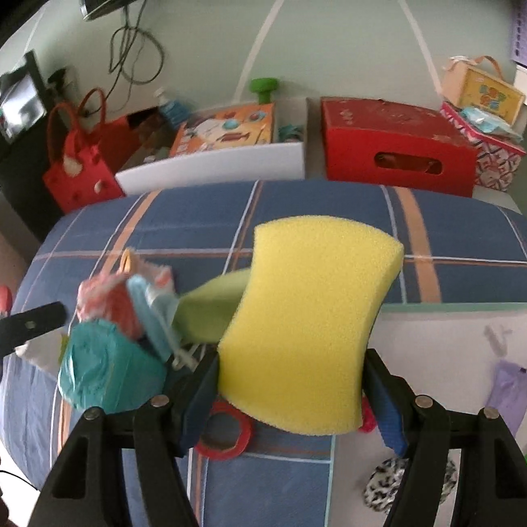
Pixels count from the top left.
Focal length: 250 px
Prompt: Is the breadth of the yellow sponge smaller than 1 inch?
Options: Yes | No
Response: No

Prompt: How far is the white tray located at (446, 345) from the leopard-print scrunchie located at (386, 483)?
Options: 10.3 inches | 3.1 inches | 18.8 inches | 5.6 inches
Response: 5.6 inches

